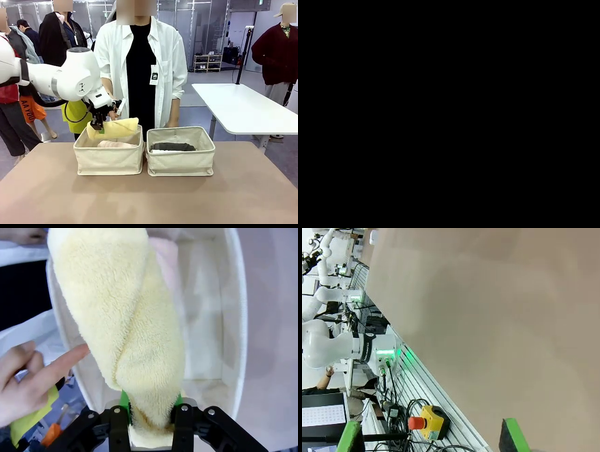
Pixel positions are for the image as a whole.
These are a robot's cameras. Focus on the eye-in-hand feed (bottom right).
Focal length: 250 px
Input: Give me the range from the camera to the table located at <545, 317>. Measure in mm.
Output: The distance between the lens and the table located at <545, 317> is 262 mm.
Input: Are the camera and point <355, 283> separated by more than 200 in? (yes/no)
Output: no
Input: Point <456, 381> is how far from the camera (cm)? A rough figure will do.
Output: Point <456, 381> appears at a camera distance of 40 cm.
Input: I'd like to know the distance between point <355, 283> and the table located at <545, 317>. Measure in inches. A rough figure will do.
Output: As the crow flies, point <355, 283> to the table located at <545, 317> is 101 in.
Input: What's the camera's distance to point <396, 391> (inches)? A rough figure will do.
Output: Point <396, 391> lies at roughly 40 in from the camera.
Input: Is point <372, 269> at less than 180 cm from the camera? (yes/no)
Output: yes
